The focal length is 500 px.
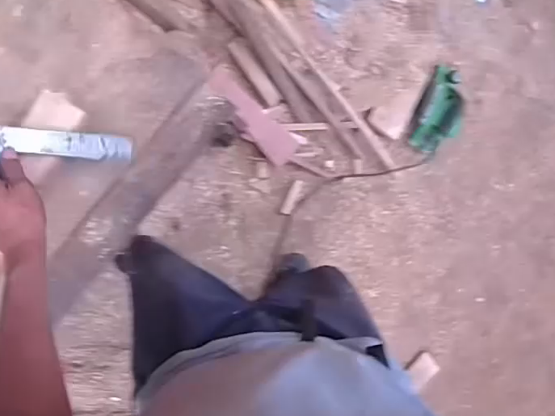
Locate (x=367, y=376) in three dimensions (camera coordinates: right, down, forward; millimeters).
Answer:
(87, 153, 434)

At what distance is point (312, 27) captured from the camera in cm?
126.2

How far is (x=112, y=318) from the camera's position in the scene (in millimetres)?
1417

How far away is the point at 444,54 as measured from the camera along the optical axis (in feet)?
4.879

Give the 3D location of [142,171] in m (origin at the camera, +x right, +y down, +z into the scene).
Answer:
(-0.276, -0.076, 0.995)

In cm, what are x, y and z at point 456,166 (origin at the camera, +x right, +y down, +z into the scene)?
(58.5, -13.5, 153.1)

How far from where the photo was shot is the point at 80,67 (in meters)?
0.645

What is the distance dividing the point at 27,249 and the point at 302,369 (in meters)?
0.305

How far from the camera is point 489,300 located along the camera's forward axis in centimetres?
155.0

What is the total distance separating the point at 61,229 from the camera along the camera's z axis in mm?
677

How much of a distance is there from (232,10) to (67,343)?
1.042 m

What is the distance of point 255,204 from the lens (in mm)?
1471

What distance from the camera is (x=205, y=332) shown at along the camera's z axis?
2.192 ft

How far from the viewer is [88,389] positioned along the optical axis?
1380 mm
